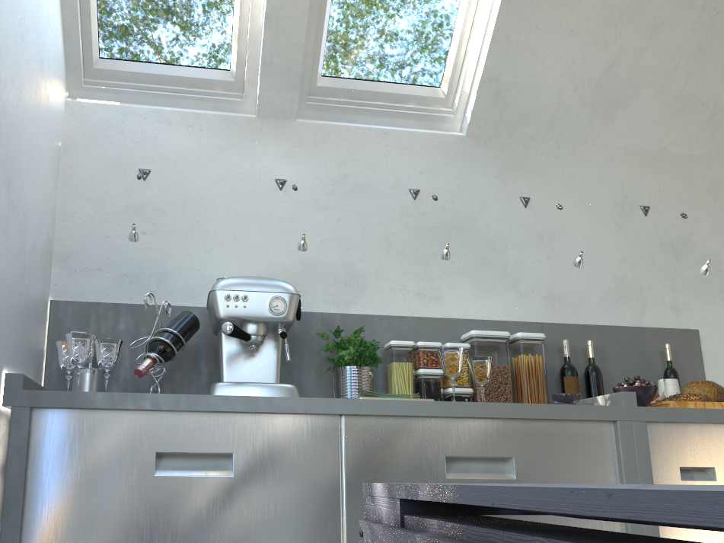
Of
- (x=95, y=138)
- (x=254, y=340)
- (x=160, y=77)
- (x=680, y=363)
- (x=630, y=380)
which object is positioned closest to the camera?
(x=254, y=340)

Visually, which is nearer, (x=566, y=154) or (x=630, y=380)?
(x=630, y=380)

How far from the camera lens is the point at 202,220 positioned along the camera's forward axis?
9.11 ft

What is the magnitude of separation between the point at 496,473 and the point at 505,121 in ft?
5.61

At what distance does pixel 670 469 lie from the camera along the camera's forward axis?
2380mm

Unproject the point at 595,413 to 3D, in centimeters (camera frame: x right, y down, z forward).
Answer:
(79, 49, 234)

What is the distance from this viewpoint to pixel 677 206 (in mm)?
3422

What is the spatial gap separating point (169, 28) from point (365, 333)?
156 cm

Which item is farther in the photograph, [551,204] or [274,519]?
[551,204]

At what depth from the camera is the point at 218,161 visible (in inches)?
113

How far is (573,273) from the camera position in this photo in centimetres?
316

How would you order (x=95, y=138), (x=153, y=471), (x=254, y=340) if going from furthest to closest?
(x=95, y=138) → (x=254, y=340) → (x=153, y=471)

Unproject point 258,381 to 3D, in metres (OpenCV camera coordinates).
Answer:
(-0.38, 0.40, 2.41)

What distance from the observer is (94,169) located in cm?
272

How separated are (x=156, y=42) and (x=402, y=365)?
5.72 ft

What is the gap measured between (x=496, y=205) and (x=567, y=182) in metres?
0.39

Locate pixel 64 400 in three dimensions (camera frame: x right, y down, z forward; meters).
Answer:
(-0.90, 0.39, 1.90)

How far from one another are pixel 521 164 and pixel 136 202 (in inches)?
69.8

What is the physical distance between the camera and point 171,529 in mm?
1890

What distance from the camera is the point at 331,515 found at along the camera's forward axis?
2.03 meters

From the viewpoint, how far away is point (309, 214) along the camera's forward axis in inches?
115

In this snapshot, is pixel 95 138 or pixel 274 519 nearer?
pixel 274 519

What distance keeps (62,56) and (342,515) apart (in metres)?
2.12
